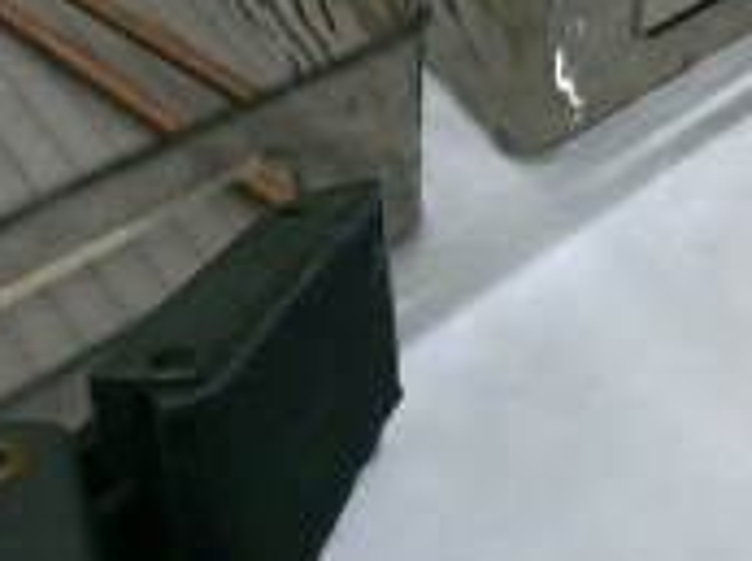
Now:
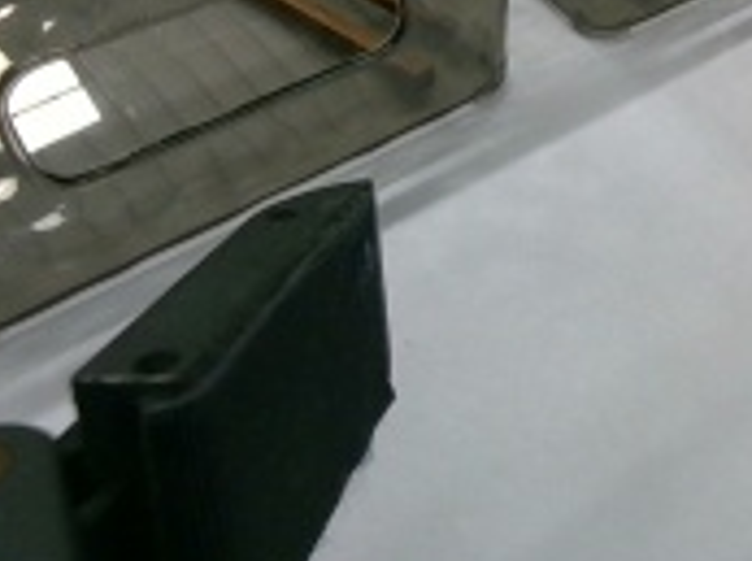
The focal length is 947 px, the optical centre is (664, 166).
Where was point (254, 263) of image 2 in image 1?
on the gripper
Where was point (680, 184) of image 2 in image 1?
[608, 356]
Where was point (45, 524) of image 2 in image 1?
on the gripper
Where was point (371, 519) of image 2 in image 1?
out of view
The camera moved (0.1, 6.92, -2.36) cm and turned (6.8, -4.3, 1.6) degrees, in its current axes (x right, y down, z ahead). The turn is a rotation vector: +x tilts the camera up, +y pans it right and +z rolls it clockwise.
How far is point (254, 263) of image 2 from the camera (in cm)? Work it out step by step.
Match in image 1: it moves with the camera, so can't triangulate
Depth ≈ 8.0 cm
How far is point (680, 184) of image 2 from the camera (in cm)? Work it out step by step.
Match in image 1: (608, 356)
Lens distortion: small
Corrected for the turn = (608, 356) rotated by (-6.8, 4.3, -1.6) degrees = (686, 477)
Shift in y = 477 − 184 = 293 px
Pixels from centre = 477 − 166 = 311 px
Depth = (focal length × move down − pixels from centre × move ahead) / shift = (947 × 6.92 − 311 × (-2.36)) / 293 = (6553.24 − (-733.96)) / 293 = 7287.2 / 293 = 24.9 cm
